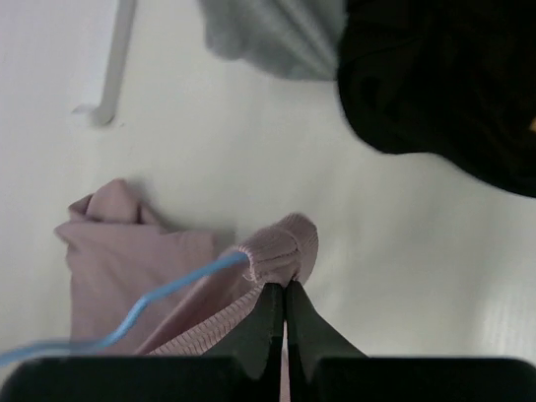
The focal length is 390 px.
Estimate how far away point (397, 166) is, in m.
0.27
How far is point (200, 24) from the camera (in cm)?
35.7
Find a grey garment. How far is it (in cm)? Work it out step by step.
Pixel: (289, 38)
Edges: (206, 40), (339, 40)
Span in pixels = 339 - 206 = 133 px
True span ≈ 7.1 cm
Depth = focal length * true span / span in pixels = 390 * 7.1 / 133 = 20.8 cm
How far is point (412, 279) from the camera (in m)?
0.26
